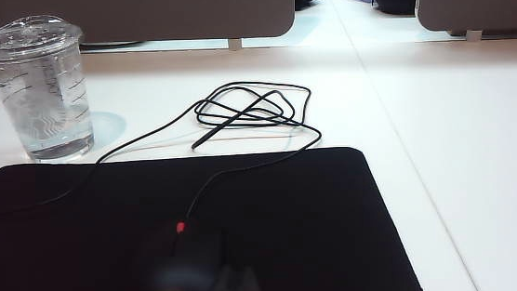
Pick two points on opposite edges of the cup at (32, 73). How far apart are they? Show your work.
Actual span ≈ 14.1 cm
Edges: (26, 18), (42, 161)
Span in the image = sqrt((42 - 26)^2 + (161 - 18)^2) = 144 px
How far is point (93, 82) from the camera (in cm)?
60.8
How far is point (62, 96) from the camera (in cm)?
40.2
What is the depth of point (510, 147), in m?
0.431
